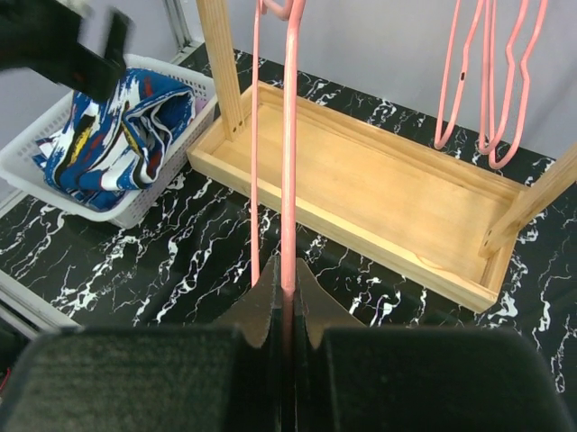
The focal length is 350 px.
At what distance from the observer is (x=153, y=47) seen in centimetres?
88.9

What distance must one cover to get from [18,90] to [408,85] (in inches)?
30.20

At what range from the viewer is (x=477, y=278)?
1.842 feet

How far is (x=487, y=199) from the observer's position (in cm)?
64.0

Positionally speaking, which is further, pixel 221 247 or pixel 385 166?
pixel 385 166

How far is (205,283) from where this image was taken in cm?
57.0

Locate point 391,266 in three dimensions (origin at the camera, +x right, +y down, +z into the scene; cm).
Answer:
(16.1, 7.6, 57.1)

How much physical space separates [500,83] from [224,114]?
1.670ft

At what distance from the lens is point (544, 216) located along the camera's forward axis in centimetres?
62.8

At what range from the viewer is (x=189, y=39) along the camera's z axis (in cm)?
94.5

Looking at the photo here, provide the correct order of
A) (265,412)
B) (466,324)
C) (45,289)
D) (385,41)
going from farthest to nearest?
1. (385,41)
2. (45,289)
3. (466,324)
4. (265,412)

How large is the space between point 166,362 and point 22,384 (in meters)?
0.013

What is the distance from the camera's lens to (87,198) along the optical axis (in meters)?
0.587

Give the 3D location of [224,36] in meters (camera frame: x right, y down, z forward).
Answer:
(-0.107, -0.290, 0.553)

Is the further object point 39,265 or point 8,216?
point 8,216

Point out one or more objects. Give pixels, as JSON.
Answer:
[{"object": "bare pink hanger", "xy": [288, 136]}]

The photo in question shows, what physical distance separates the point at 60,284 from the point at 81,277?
3.3 centimetres

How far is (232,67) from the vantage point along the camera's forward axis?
604mm
